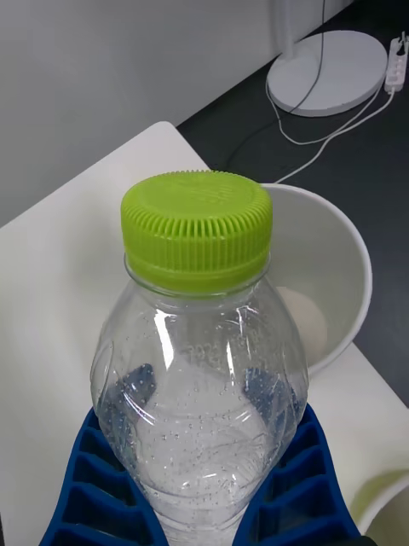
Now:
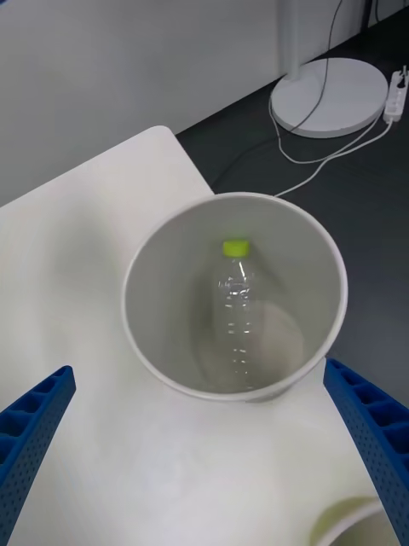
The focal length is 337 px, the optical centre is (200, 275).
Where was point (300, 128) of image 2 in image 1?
[300, 108]
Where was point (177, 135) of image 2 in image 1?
[178, 127]
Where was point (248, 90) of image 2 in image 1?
[243, 75]
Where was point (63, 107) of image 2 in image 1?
[61, 110]
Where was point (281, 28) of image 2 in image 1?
[272, 6]
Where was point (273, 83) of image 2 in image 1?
[269, 64]
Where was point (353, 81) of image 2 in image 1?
[350, 54]
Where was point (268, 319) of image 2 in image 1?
[290, 304]
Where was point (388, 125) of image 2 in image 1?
[390, 96]
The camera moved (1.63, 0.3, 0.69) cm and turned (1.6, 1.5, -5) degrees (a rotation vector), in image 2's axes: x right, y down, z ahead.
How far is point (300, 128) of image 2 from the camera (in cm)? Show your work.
Same point in image 1: (300, 108)
Lens distortion: small
With the camera's turn undone = (300, 108) rotated by (-1.6, -1.5, 5) degrees = (303, 130)
Disparity in x = 303 - 300 = 3 px, too small to triangulate
Estimated depth ≈ 165.1 cm
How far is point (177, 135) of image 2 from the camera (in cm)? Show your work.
Same point in image 1: (178, 127)
Lens distortion: small
With the camera's turn undone = (178, 127) rotated by (-1.6, -1.5, 5) degrees = (182, 136)
Disparity in x = 182 - 177 = 5 px, too small to triangulate
Estimated depth ≈ 188.6 cm
